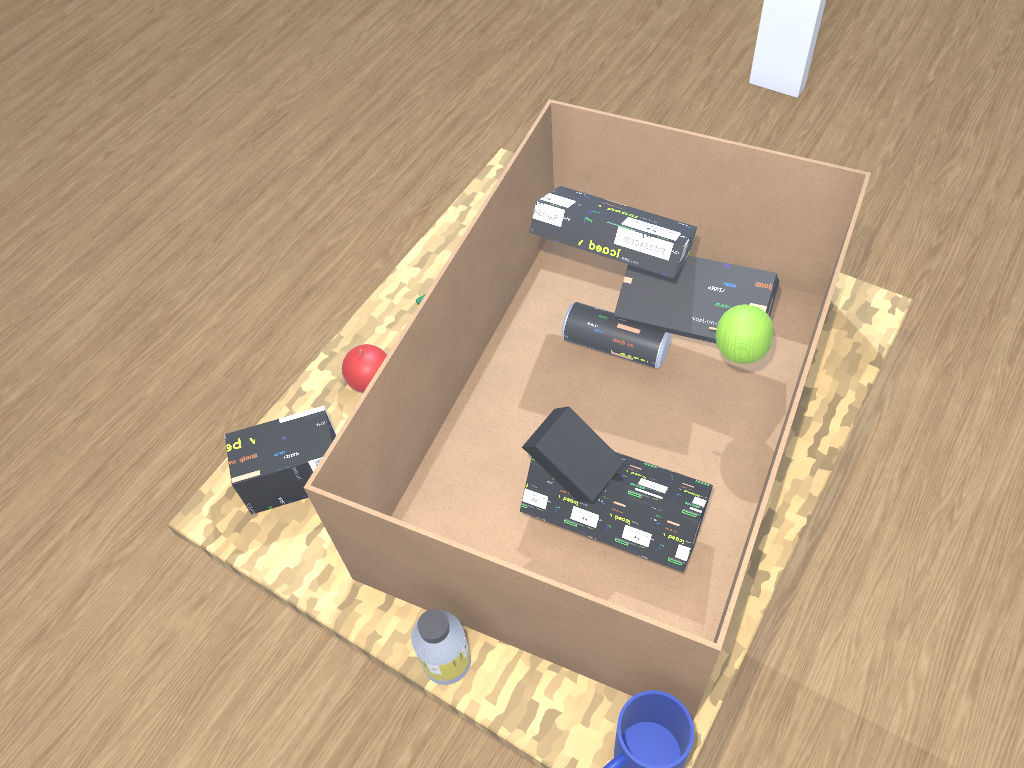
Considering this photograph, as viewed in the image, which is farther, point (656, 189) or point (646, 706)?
point (656, 189)

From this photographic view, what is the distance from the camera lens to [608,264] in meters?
1.26

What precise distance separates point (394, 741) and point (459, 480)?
97.7 cm

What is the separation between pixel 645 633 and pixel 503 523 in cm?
30.8

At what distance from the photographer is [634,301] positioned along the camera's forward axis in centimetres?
109.0

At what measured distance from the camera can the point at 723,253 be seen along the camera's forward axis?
1.22 metres

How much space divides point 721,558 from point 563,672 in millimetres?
218

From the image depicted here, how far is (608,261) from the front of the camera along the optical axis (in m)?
1.27

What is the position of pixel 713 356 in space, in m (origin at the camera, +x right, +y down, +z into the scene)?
(0.261, -0.036, 1.162)

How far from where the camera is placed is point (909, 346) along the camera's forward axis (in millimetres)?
2297

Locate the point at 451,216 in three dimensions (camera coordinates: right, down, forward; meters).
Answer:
(-0.091, -0.251, 1.342)

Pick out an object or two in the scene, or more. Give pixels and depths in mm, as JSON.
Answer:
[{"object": "can", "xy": [614, 335], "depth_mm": 1132}, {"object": "bottle", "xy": [441, 647], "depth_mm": 877}]

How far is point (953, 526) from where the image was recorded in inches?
79.16

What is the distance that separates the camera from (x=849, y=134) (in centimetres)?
276.3

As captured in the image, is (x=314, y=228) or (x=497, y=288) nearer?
(x=497, y=288)

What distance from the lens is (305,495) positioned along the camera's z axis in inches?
42.43

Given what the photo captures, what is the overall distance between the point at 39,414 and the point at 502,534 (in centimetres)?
179.9

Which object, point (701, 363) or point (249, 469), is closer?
point (249, 469)
